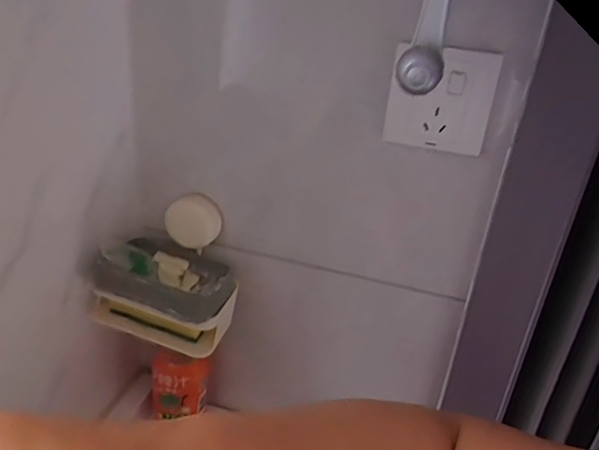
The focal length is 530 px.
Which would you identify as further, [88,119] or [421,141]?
[88,119]

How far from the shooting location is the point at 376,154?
46.8cm

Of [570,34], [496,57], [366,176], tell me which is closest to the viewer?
[496,57]

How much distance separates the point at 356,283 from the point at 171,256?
19.6 cm

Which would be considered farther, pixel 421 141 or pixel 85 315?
pixel 85 315

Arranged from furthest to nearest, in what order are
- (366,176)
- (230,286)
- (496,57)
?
(230,286) → (366,176) → (496,57)

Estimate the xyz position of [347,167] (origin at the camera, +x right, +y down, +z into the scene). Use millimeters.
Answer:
(46, -54, 501)

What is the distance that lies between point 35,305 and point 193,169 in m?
0.212

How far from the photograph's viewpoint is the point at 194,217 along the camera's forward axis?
53.9 centimetres

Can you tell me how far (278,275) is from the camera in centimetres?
56.0

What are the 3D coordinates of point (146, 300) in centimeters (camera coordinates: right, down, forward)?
(-14.1, 6.9, 48.9)

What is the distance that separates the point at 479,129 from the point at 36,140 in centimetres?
36.9

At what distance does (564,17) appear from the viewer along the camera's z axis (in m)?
0.395

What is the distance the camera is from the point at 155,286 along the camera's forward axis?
1.603 ft

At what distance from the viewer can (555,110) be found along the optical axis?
18.62 inches

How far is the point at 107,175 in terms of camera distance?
53.8cm

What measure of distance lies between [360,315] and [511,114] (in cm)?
24.6

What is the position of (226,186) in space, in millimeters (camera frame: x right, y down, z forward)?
(-81, -43, 587)

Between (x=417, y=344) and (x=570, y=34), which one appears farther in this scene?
(x=417, y=344)

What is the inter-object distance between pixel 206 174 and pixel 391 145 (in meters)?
0.228

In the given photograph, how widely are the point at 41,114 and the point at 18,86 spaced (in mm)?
40

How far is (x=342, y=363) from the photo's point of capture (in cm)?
58.5

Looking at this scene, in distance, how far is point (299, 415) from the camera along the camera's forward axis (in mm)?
303
